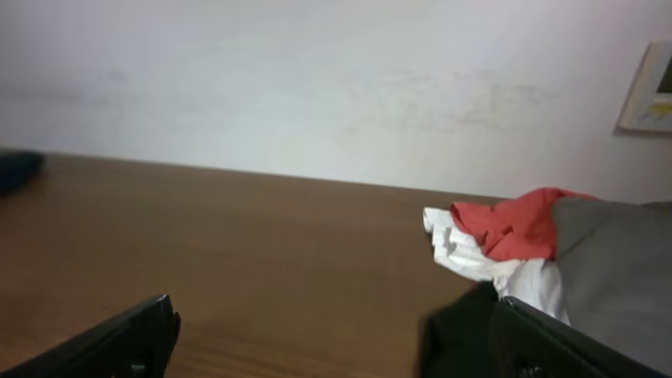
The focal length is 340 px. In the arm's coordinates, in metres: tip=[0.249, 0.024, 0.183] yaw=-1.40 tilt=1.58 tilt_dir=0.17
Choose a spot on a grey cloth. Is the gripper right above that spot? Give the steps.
Grey cloth: pixel (614, 235)
Going straight down, the gripper lands: below the image
Offset right in the image ≈ 0.327 m
Offset up in the image ≈ 0.260 m
Image right, in the arm's axes = (cos(yaw), sin(yaw)) = (cos(-1.40), sin(-1.40)) = (0.170, -0.985)
Image up, in the arm's axes = (-sin(yaw), cos(yaw)) = (0.985, 0.170)
Move = offset right × image right + offset up × image up = 0.327 × (0.170, -0.985) + 0.260 × (0.985, 0.170) = (0.312, -0.278) m
Target = tip + move = (0.249, 0.024) + (0.312, -0.278) = (0.561, -0.254) m
Length of the move = √(0.312² + (-0.278)²) = 0.418 m
Lined up (within 0.02 m)? 0.418 ≥ 0.02, so no
